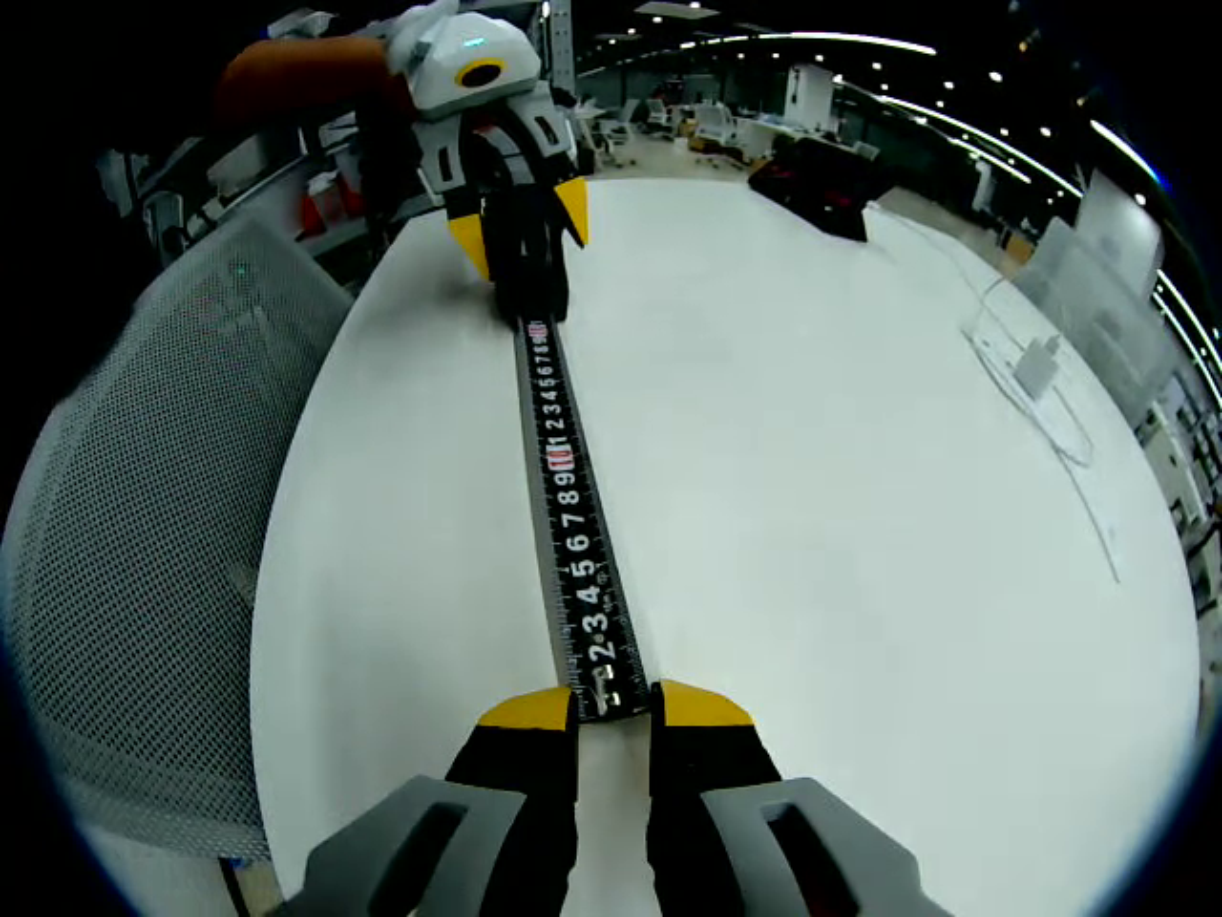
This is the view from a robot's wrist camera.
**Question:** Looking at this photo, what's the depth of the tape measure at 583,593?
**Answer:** Maybe 137 mm.

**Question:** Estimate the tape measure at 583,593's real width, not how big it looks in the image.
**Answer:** Something like 26 mm.

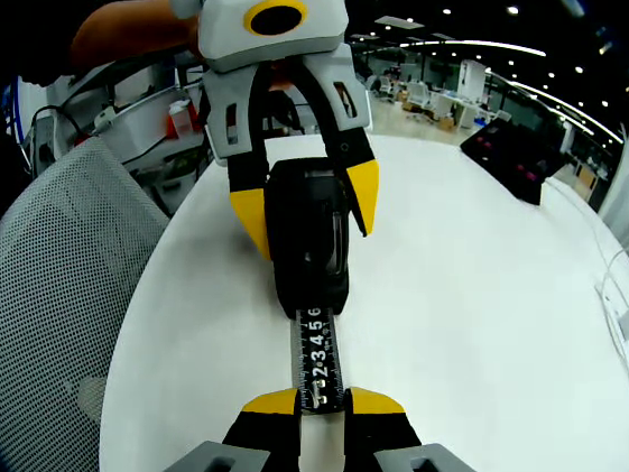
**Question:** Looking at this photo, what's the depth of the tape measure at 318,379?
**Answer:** Maybe 120 mm.

